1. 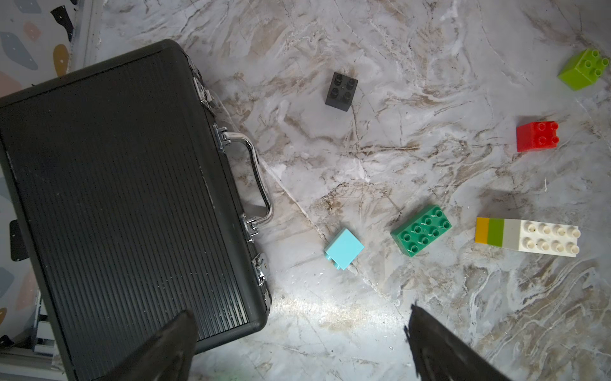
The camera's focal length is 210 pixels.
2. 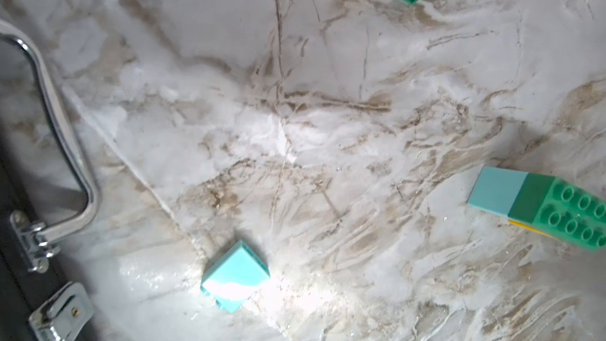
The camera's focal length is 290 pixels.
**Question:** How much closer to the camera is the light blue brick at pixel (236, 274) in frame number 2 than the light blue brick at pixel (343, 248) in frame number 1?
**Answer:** 2.5 in.

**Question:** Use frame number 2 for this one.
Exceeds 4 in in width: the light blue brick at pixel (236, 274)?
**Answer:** No.

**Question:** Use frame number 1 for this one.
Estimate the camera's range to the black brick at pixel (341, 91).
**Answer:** About 10.5 in.

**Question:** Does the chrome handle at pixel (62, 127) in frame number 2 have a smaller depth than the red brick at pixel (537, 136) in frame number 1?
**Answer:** Yes.

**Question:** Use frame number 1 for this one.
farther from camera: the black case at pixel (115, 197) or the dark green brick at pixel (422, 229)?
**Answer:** The dark green brick.

